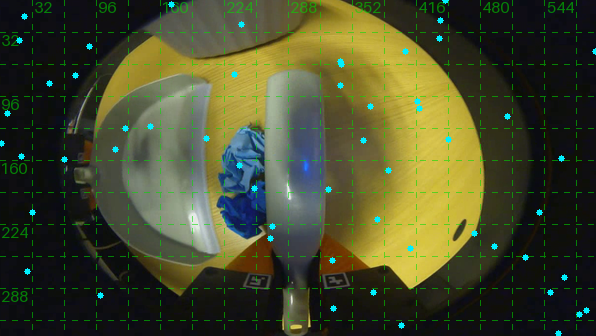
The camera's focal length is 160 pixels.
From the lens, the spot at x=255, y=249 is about 10 cm away.
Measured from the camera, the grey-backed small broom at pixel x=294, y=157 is 8 cm away.
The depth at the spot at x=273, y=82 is 8 cm.
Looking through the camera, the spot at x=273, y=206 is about 9 cm away.
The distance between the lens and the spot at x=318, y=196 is 9 cm.
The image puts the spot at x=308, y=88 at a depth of 8 cm.
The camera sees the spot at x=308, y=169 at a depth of 8 cm.
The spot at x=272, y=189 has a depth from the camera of 9 cm.
